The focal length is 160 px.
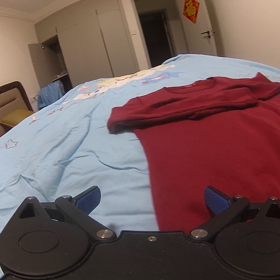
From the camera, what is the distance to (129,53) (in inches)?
104.73

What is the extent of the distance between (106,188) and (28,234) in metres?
0.163

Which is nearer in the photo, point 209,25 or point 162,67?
point 162,67

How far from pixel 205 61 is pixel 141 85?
1.712 feet

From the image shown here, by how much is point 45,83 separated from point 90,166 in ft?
10.399

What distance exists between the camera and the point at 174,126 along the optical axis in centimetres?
31.3

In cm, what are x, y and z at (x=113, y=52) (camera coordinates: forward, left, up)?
(263.7, 51.9, 160.8)

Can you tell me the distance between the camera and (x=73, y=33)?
2.390m

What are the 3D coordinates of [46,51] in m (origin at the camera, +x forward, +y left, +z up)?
(2.585, 1.999, 1.880)

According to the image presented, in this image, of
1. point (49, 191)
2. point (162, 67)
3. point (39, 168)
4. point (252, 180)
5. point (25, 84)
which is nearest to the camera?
point (252, 180)

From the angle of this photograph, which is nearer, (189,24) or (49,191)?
(49,191)

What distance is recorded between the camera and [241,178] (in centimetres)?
16.2

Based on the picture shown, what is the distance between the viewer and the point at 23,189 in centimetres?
25.7

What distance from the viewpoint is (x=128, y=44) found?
2584 millimetres

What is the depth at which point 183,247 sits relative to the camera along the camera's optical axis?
50mm

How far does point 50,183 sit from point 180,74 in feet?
2.536

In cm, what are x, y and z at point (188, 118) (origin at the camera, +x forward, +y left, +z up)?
(32.3, -10.0, 4.6)

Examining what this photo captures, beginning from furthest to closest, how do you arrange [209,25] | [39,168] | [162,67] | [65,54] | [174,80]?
[65,54] → [209,25] → [162,67] → [174,80] → [39,168]

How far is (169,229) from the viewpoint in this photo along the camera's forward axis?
0.450ft

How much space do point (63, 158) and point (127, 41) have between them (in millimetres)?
2915

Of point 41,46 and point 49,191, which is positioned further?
point 41,46

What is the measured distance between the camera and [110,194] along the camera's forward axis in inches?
7.91
